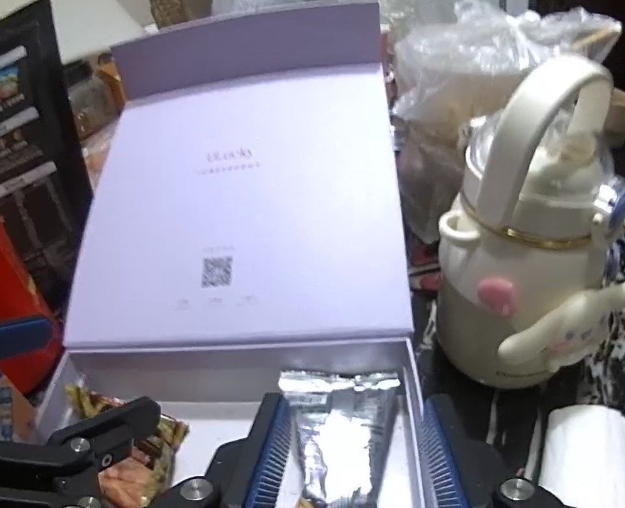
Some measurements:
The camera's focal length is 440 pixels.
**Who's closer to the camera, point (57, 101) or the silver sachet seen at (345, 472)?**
The silver sachet seen at (345, 472)

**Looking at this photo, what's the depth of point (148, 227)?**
About 11.2 in

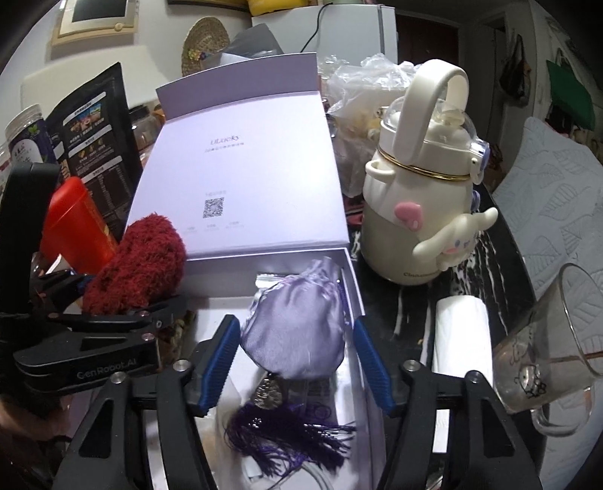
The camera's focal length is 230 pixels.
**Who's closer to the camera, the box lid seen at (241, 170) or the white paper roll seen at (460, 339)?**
The white paper roll

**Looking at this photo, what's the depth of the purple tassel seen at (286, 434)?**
About 4.3 in

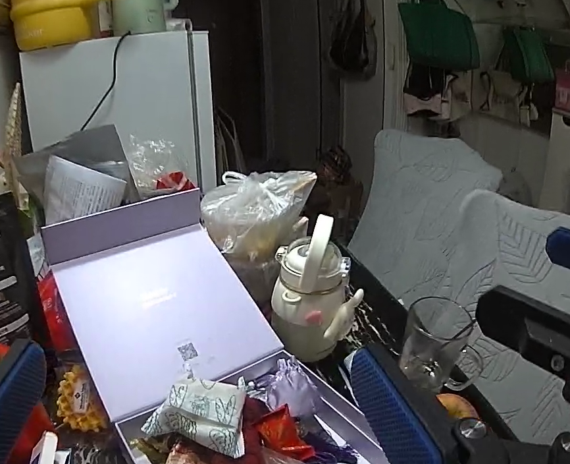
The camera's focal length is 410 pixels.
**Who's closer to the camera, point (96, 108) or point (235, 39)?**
Point (96, 108)

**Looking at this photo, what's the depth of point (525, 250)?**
About 22.8 in

